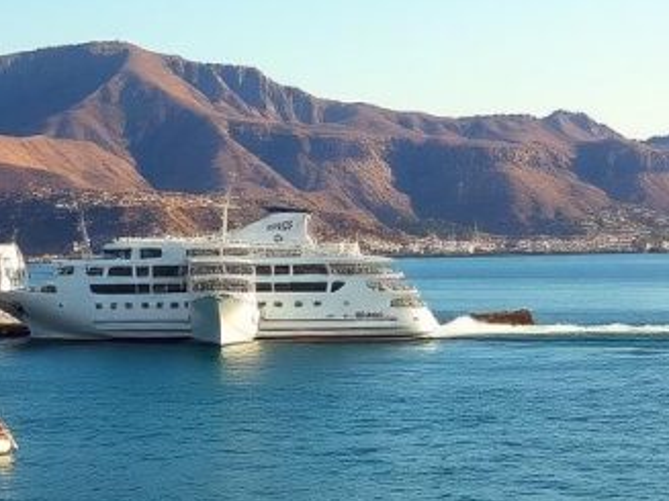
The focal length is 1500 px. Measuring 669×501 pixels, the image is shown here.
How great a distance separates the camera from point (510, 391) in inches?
3040

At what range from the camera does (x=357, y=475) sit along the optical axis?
167 feet

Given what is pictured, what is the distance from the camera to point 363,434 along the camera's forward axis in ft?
201

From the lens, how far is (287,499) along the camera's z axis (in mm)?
45827

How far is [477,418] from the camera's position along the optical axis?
66.4 meters

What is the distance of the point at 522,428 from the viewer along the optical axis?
6301 cm
